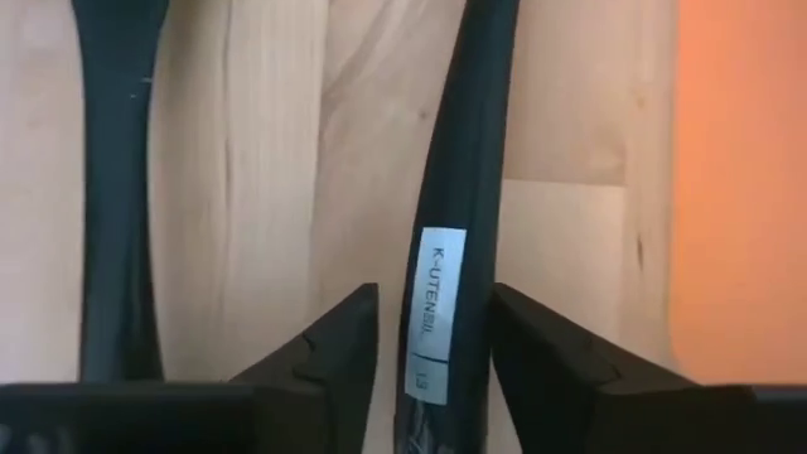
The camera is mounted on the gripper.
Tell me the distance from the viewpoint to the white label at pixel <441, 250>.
9.5 cm

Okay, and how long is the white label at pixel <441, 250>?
4.0 cm

